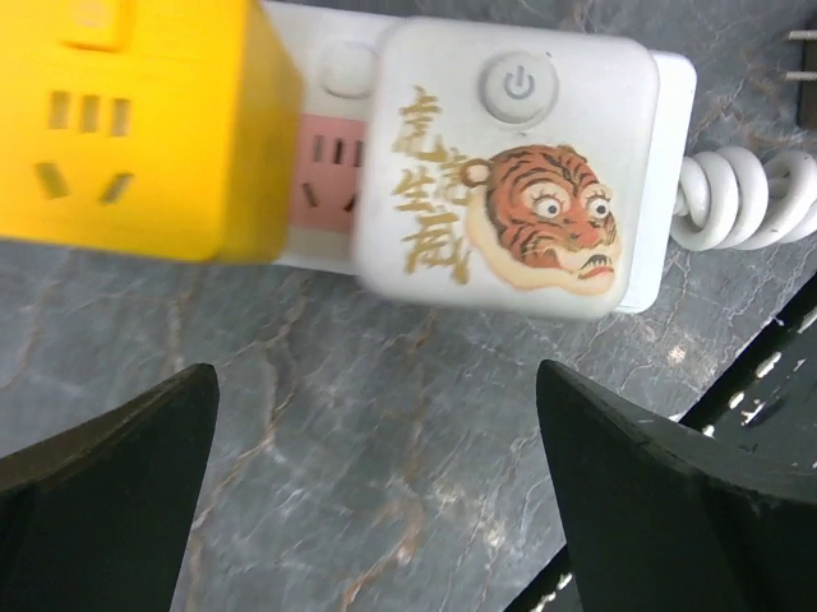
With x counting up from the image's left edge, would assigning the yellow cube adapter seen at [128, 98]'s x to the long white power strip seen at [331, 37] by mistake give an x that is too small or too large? too small
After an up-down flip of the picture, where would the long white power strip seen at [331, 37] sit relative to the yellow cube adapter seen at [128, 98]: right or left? right
